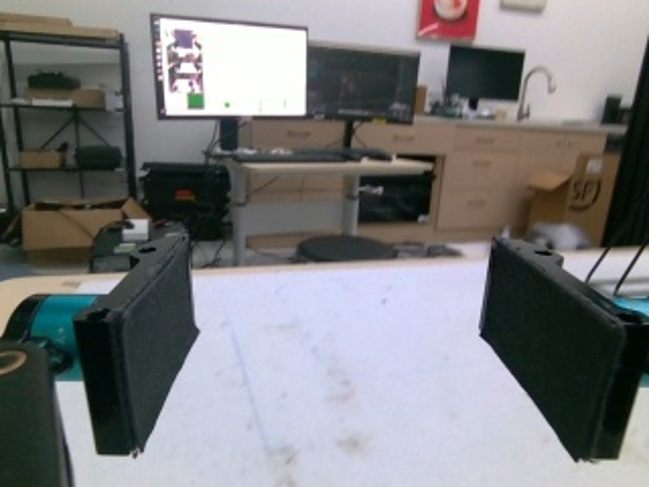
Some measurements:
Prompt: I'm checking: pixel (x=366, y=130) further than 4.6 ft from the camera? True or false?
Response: True

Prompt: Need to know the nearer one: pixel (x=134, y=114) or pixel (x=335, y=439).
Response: Pixel (x=335, y=439)

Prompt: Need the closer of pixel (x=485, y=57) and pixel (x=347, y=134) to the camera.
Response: Pixel (x=347, y=134)

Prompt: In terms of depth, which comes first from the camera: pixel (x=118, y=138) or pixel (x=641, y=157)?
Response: Pixel (x=641, y=157)

